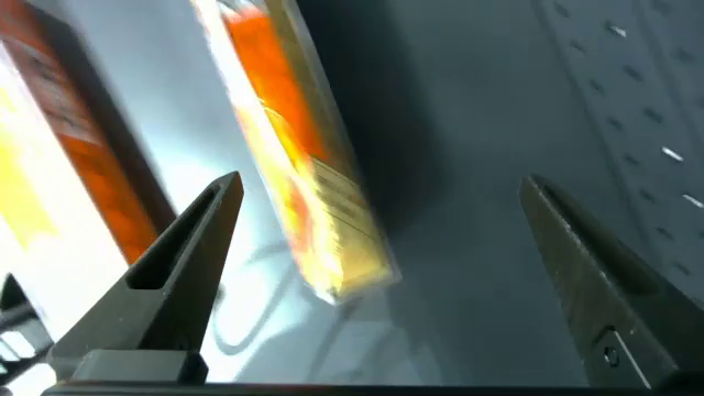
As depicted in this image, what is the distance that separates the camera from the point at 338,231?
154 mm

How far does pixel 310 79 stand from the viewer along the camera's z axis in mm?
167

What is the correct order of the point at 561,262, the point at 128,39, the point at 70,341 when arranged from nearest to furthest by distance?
1. the point at 70,341
2. the point at 561,262
3. the point at 128,39

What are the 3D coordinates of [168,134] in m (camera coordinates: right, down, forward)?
(-0.099, -0.034, 0.195)

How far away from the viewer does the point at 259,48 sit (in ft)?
0.517

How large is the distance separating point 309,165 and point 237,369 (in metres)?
0.136

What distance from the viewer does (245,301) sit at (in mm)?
208

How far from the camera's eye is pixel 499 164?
21.6 centimetres

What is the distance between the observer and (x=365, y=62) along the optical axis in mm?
206

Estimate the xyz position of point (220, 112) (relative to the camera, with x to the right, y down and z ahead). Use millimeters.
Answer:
(-72, -47, 199)

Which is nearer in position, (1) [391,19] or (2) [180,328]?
(2) [180,328]

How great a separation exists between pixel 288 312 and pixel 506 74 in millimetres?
192

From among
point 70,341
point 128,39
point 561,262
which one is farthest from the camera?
point 128,39

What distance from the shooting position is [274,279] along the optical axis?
21.0cm

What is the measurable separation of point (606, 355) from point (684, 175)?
6.82 inches

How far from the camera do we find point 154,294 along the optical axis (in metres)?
0.073

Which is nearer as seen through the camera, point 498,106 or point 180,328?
point 180,328

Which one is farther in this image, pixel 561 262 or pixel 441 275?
pixel 441 275

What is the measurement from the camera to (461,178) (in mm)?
215

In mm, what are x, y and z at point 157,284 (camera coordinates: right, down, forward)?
(-43, 20, 81)

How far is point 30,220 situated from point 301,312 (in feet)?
0.452

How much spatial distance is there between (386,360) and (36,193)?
20.0 cm

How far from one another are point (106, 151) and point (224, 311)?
106 mm
